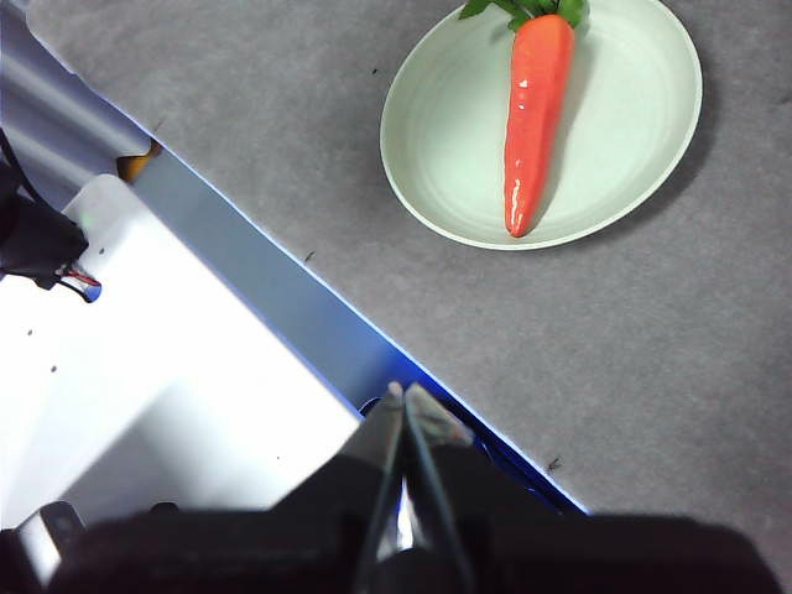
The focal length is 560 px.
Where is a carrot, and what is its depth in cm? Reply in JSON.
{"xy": [542, 48], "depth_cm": 34.3}
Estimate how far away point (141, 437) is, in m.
0.40
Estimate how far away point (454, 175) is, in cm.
38.2
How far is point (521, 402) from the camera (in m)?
0.32
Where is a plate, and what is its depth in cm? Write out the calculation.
Location: (634, 87)
Edges: (381, 133), (697, 118)
Apparent span = √((697 - 381)² + (133 - 118)²) = 316 px
Physical span ≈ 19.6 cm
Distance = focal length · physical span / apparent span = 560 · 19.6 / 316 = 34.7 cm
